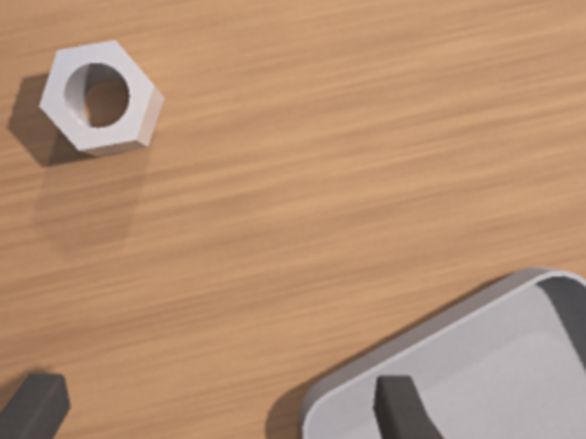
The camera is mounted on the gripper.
[request] How far away does the nut located at (x=74, y=91) sit from the point where this was shot, in centimetres? A rough figure will do. Format: JSON
[reply] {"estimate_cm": 18}
[request] Camera distance of the point at (x=574, y=83), in centimetres? A rough figure will do. Format: JSON
[reply] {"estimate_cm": 21}
[request] depth from camera for the tray located at (x=499, y=408)
I need it in centimetres. A rough figure will do. Format: JSON
[reply] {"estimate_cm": 21}
[request] camera to the point at (x=77, y=25) distance pls
I need it in centimetres. A rough figure will do. Format: JSON
[reply] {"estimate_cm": 19}
